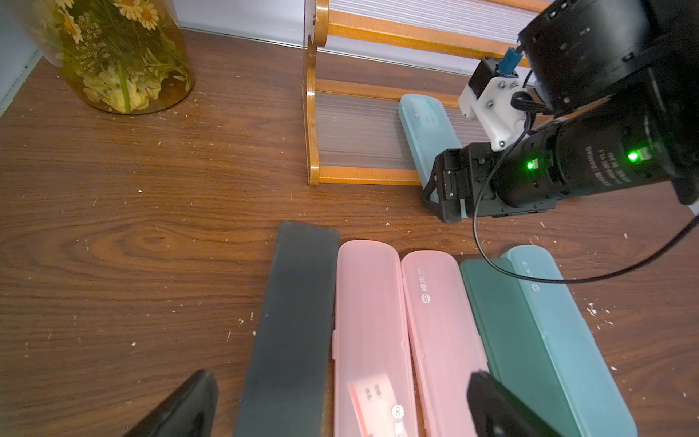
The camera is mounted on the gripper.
Is the surface at (267, 161) less than 81 cm from the camera?
[1] Yes
[2] No
1
How far is the surface at (394, 358) from where the picture was taken?
[1] 15.9 cm
[2] 52.9 cm
[3] 35.4 cm
[4] 23.7 cm
4
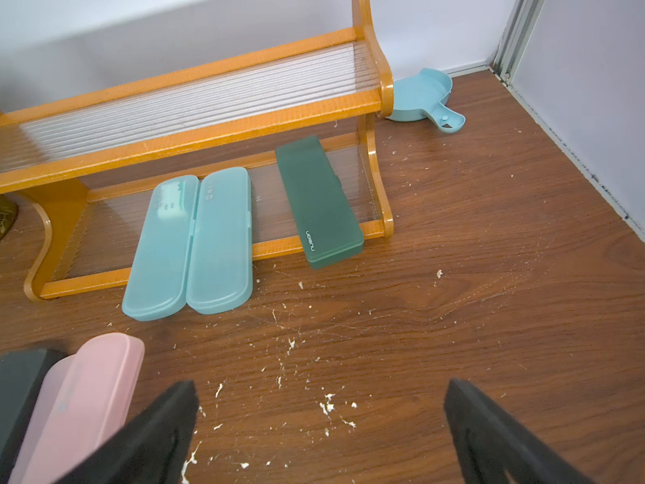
Is the surface at (470, 232) less than 50 cm from the camera?
[1] Yes
[2] No
1
How far is the surface at (207, 249) from where the picture was taken?
[1] 34.8 cm
[2] 9.3 cm
[3] 4.8 cm
[4] 18.0 cm
1
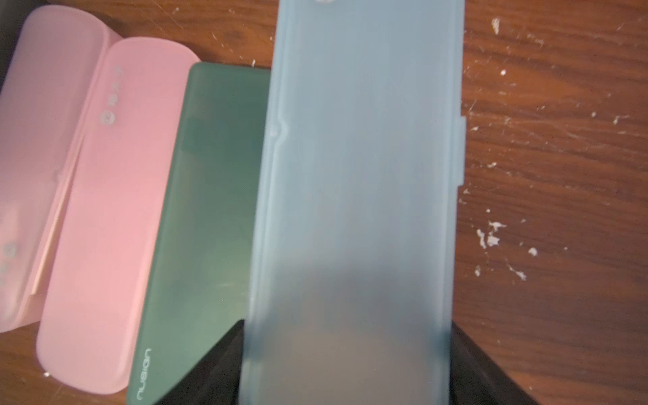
Is the surface at (574, 384) less than 9 cm from the camera?
[1] Yes
[2] No
2
How far is the surface at (83, 19) from where the picture was taken?
[1] 17.3 cm
[2] 31.3 cm
[3] 102.2 cm
[4] 56.5 cm
1
